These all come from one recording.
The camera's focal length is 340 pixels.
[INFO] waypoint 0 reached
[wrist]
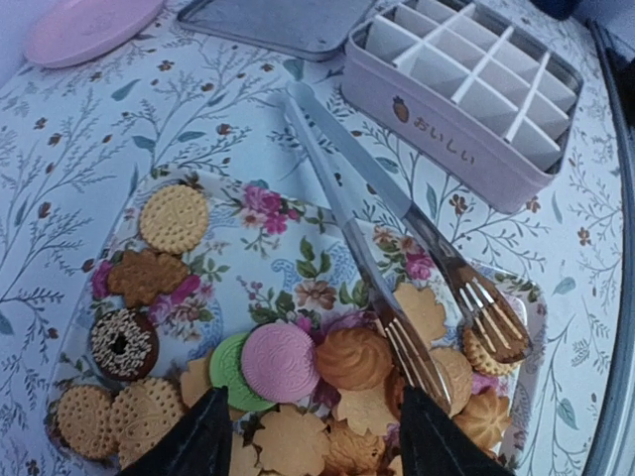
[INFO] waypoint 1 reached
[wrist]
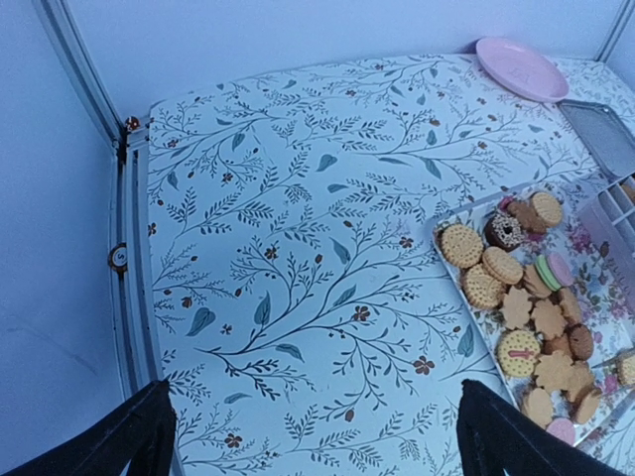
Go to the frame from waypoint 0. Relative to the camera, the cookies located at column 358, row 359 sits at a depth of six inches.
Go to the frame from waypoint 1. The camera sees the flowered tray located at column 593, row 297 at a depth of twelve inches.
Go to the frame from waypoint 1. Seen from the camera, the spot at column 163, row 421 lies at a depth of three inches.
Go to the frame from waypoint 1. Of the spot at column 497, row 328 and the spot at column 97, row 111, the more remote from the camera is the spot at column 97, row 111.
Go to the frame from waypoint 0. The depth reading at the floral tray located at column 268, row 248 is eight inches.
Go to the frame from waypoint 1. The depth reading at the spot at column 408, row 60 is twenty inches.
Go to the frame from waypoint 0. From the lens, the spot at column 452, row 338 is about eight inches away.
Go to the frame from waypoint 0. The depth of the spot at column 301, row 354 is seven inches.
